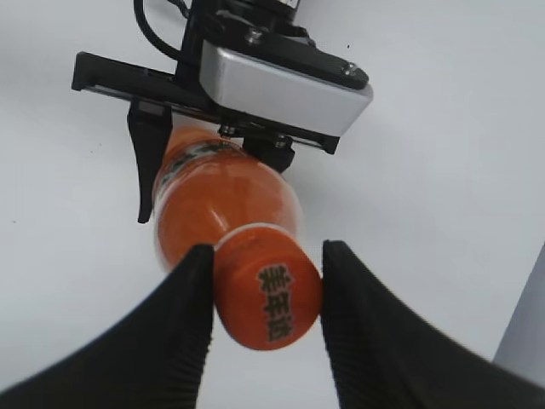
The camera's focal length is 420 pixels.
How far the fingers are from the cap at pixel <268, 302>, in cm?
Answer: 1.0 centimeters.
